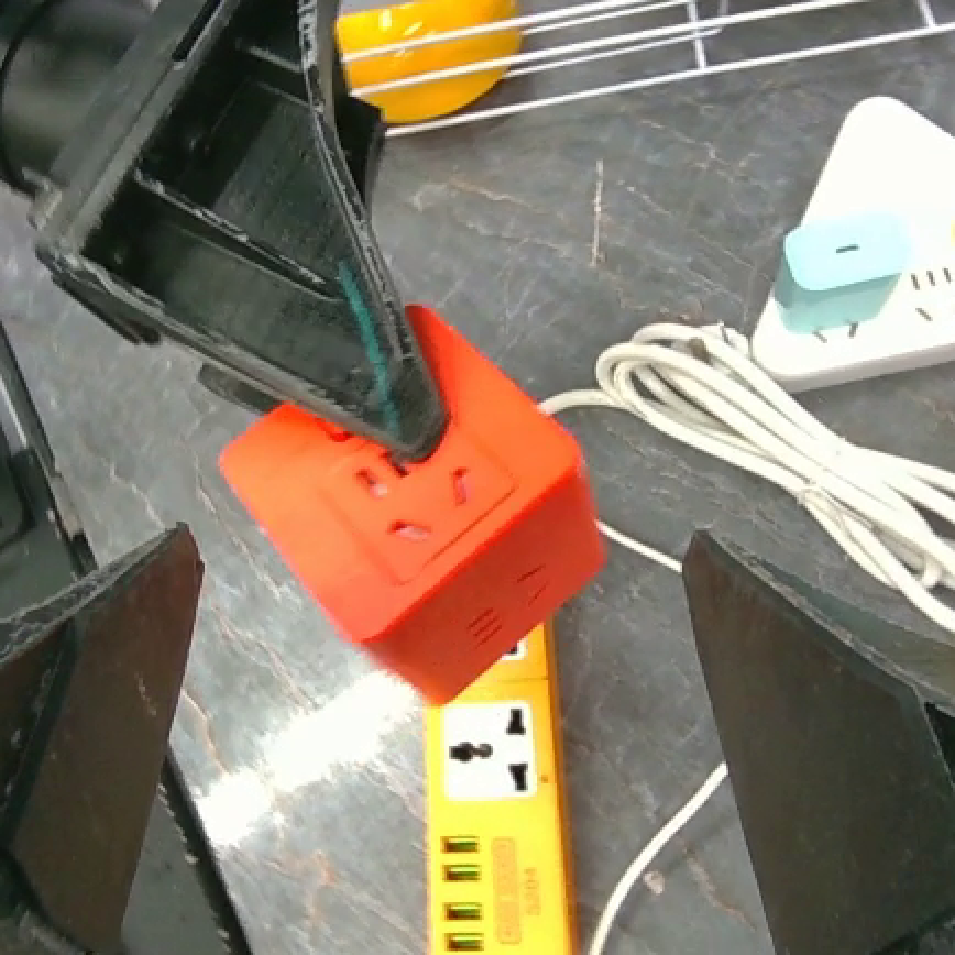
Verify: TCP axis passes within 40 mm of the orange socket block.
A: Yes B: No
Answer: A
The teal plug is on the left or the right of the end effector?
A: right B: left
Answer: A
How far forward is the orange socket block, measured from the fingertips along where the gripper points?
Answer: 8 mm
